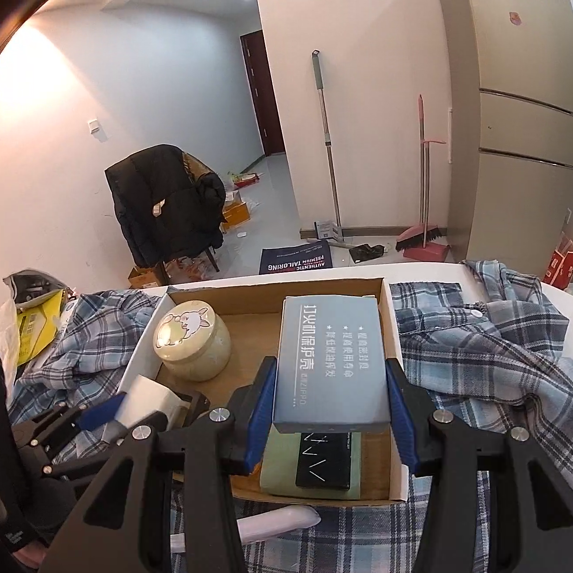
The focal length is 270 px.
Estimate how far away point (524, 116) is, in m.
0.66
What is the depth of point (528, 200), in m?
0.89
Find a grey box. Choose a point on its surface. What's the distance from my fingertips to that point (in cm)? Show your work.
Where the fingertips would meet: at (329, 369), depth ≈ 12.9 cm
Grey box: at (329, 386), depth ≈ 10.2 cm
Ahead = object depth − fingertip depth = 10.2 − 12.9 = -2.7 cm
Right of the fingertips ≈ 0.0 cm
Down from the fingertips ≈ 0.0 cm
Distance = √(ahead² + right² + down²) = √((-2.7)² + 0.0² + 0.0²) = 2.7 cm
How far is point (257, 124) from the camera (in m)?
3.52
